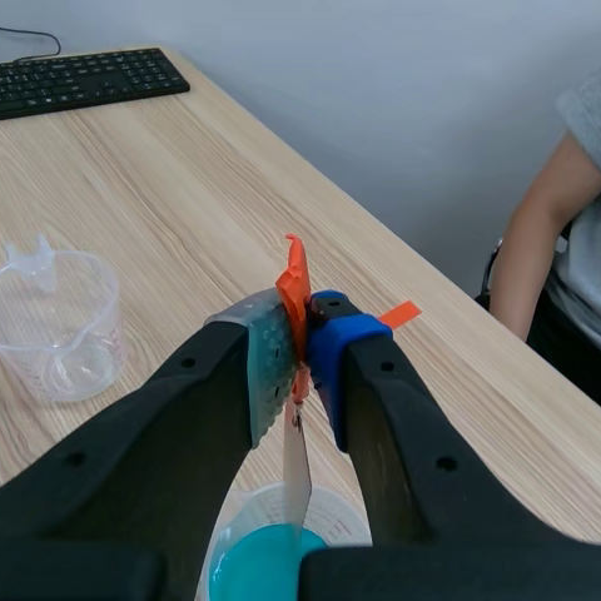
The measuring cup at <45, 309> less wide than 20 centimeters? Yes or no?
yes
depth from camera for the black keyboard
62.1 centimeters
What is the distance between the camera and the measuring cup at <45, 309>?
39.0 centimeters
